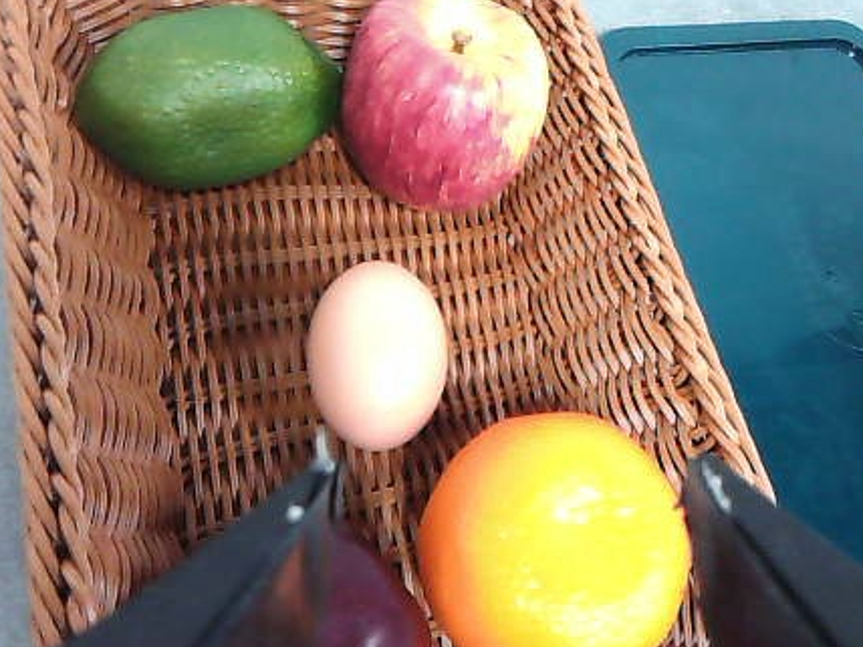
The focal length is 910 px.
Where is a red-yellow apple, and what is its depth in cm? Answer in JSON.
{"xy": [442, 93], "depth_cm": 29.3}
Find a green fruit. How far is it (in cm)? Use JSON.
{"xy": [206, 89], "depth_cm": 28.6}
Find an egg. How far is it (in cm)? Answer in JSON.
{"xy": [380, 353], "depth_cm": 27.6}
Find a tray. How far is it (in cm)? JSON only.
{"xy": [821, 307], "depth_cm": 39.3}
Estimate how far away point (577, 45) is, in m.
0.342
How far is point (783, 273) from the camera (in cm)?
39.5
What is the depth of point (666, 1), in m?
0.454
